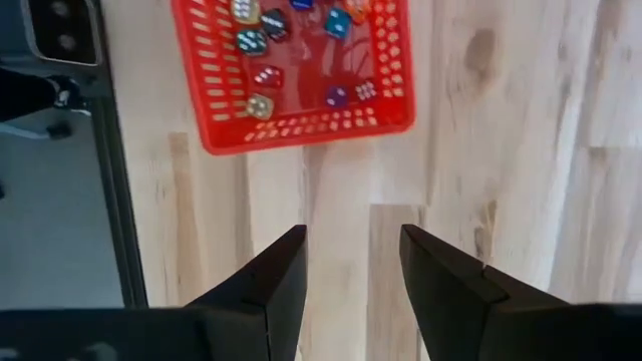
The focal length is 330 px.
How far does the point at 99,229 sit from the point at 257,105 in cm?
17.3

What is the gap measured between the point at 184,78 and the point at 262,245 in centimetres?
13.3

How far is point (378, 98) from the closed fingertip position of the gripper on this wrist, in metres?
0.118

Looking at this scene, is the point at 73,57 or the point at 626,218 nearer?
the point at 73,57

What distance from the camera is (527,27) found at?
199 millimetres

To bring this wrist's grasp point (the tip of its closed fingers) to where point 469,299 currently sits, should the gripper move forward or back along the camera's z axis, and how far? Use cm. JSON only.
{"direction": "back", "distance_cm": 4.6}

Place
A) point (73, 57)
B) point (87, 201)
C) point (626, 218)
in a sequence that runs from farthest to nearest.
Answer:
1. point (87, 201)
2. point (626, 218)
3. point (73, 57)

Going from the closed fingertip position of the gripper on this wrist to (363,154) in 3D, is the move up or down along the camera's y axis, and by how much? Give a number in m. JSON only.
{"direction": "up", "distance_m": 0.036}

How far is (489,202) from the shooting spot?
0.227 metres

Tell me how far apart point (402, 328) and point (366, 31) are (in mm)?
220

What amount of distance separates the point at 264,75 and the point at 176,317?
193 millimetres

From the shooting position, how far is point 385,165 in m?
0.228

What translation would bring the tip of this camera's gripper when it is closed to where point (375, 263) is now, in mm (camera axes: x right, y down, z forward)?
(26, 44, 137)

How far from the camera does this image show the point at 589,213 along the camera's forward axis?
0.222 metres

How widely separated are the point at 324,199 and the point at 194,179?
9.9 cm

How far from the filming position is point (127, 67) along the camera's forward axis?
22.8 cm

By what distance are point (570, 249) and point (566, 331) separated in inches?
9.33

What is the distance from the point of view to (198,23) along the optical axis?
0.174 metres

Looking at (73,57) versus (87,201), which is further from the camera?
(87,201)

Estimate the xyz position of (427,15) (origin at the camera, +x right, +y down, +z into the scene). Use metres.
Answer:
(0.063, -0.103, 0.203)

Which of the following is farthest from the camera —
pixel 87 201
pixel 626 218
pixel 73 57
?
pixel 87 201

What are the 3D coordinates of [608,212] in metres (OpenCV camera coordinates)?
(0.192, 0.022, 0.220)

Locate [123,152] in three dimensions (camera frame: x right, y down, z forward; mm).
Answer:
(-154, -21, 244)

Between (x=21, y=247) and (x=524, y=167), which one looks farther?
(x=21, y=247)

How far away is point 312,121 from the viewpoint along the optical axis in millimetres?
201

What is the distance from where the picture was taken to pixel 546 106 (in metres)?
0.209

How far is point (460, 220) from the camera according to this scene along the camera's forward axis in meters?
0.232
